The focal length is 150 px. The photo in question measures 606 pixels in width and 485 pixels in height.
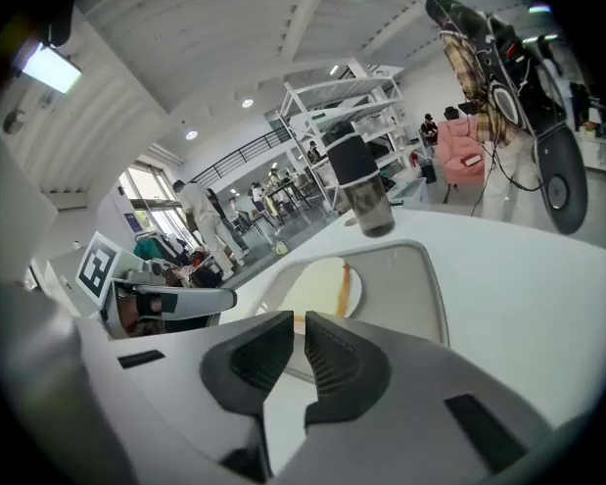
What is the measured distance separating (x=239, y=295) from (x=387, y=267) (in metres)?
0.438

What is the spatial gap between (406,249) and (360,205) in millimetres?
131

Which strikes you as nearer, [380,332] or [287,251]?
[380,332]

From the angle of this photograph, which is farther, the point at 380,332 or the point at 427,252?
the point at 427,252

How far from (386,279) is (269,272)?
358 millimetres

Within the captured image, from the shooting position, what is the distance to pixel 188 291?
0.123m

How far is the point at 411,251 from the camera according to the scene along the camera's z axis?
0.232 meters

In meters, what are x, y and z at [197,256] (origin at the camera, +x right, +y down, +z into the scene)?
(-1.934, 0.260, 2.373)

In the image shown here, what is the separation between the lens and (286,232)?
102.87 inches

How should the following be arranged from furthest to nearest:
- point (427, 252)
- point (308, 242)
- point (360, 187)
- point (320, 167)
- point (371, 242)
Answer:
point (320, 167) → point (308, 242) → point (371, 242) → point (360, 187) → point (427, 252)

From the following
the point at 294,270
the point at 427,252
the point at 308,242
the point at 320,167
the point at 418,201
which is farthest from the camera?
the point at 320,167

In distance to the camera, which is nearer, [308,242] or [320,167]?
[308,242]

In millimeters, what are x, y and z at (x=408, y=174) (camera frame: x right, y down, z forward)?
(1783, -1128, 2050)

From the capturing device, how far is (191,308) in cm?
11.9

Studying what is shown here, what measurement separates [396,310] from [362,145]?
11.39 inches

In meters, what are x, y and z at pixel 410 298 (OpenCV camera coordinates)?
(0.146, 0.077, 0.170)

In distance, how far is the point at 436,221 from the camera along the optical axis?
250 millimetres

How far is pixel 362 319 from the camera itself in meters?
0.187

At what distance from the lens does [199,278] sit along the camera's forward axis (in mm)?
2017

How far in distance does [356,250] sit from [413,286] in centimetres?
15.5

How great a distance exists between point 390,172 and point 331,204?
1444mm

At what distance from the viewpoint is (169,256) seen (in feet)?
7.128

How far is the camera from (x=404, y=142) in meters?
1.996
